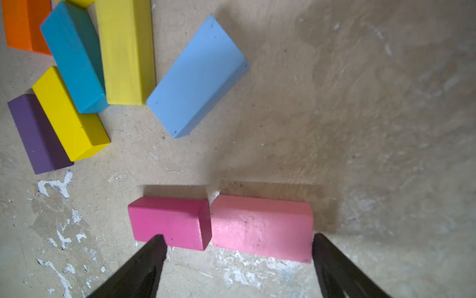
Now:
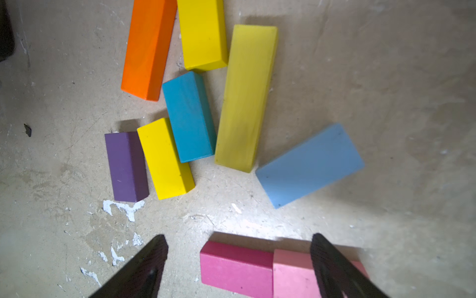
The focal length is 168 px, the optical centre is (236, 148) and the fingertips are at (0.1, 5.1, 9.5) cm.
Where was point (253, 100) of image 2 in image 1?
[124, 16]
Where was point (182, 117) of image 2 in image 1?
[67, 60]
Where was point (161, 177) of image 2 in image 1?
[66, 135]
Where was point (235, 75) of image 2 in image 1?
out of view
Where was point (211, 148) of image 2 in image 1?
[101, 86]
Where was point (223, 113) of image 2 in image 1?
[102, 40]
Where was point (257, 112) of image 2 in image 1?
[132, 29]
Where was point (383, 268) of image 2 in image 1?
[302, 185]
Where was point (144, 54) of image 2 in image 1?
out of view
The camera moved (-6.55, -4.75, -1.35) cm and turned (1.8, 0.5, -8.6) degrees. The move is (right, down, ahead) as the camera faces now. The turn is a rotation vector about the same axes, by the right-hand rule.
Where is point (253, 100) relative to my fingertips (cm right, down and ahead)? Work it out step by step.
Match in image 1: (124, 16)
Lens distortion: small
Corrected for the turn = (124, 16) rotated by (-1.8, -0.5, 8.6) degrees = (145, 9)
Shift in x = 145 − 253 = -108 px
Pixels from centre = 145 − 236 = -91 px
Depth = (focal length × move right − pixels from centre × move ahead) ÷ shift = (168 × (-6.55) − (-91) × (-1.35)) ÷ (-108) = (-1100.4 − 122.85) ÷ (-108) = -1223.25 ÷ (-108) = 11.3 cm
Right of the camera ≈ 1.1 cm
Down from the camera ≈ -3.0 cm
From the fingertips = (right, down, depth) − fingertips = (1.1, -3.0, 11.3) − (0.1, 5.1, 9.5) = (1.0, -8.1, 1.8) cm
Would closing now pinch that exact spot? no
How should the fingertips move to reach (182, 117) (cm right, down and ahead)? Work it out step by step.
Match in image 1: (67, 60)
Lens distortion: small
Corrected for the turn = (67, 60) rotated by (-1.8, -0.5, 8.6) degrees = (82, 42)
Shift in x = 82 − 182 = -100 px
Pixels from centre = 82 − 236 = -154 px
Depth = (focal length × move right − pixels from centre × move ahead) ÷ shift = (168 × (-6.55) − (-154) × (-1.35)) ÷ (-100) = (-1100.4 − 207.9) ÷ (-100) = -1308.3 ÷ (-100) = 13.1 cm
Right of the camera ≈ -4.2 cm
Down from the camera ≈ -2.2 cm
From the fingertips = (right, down, depth) − fingertips = (-4.2, -2.2, 13.1) − (0.1, 5.1, 9.5) = (-4.3, -7.3, 3.6) cm
Would closing now pinch that exact spot? no
